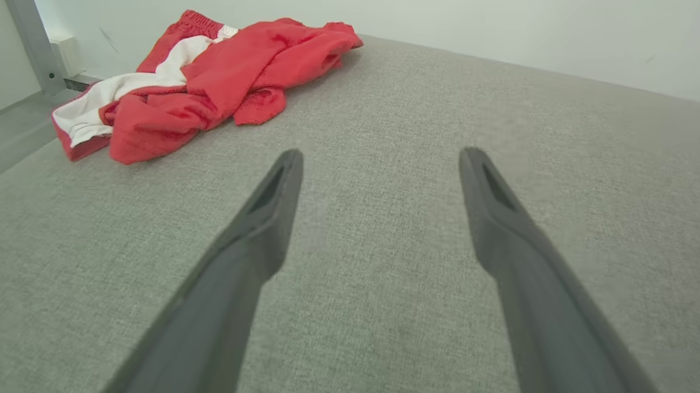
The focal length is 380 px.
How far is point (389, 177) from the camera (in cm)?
26.1
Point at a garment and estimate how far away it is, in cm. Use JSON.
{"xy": [210, 78], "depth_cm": 31.0}
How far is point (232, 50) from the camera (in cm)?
34.3
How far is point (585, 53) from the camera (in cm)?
60.0
